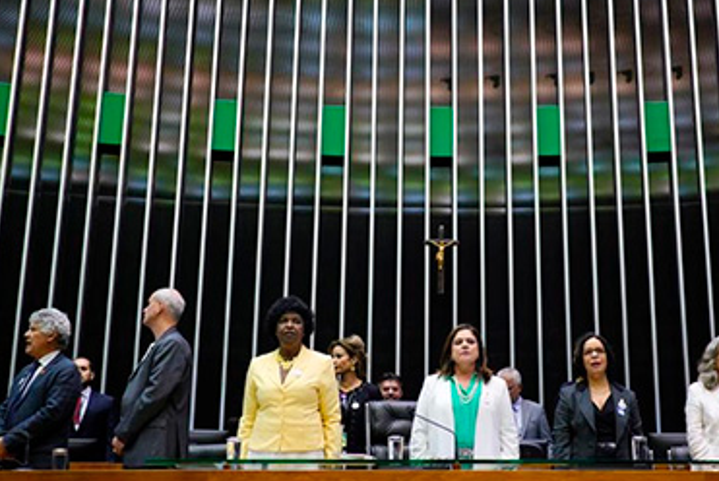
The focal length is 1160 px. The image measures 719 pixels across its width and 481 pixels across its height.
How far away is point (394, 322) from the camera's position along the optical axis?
10.6 m

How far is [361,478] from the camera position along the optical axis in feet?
14.1

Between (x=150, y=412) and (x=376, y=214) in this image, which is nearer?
(x=150, y=412)

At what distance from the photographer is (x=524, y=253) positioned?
34.9 ft

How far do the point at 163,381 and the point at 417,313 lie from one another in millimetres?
5370

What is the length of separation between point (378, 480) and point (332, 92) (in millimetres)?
7183

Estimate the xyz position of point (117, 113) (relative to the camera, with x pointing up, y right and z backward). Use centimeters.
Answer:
(118, -223, -1084)

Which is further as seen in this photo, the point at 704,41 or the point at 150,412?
the point at 704,41

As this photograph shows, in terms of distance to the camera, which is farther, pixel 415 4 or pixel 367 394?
pixel 415 4

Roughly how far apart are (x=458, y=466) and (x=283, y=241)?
21.2 ft

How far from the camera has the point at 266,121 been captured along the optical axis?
1097cm

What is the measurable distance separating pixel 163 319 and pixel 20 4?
608 cm

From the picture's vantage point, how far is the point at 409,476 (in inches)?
170

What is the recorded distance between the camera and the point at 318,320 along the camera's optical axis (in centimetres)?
1057

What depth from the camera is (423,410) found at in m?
5.35

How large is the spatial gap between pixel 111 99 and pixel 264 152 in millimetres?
1480

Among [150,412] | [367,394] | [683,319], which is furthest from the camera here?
[683,319]

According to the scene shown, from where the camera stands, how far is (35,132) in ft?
34.7

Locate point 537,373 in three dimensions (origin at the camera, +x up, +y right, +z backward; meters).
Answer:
(-1.19, 1.60, -10.30)

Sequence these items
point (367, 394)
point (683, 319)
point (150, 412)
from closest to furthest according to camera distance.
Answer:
point (150, 412) → point (367, 394) → point (683, 319)

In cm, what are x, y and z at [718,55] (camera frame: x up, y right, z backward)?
(174, 338, -1064)

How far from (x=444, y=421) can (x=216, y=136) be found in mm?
6123

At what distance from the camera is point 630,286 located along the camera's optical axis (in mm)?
10357
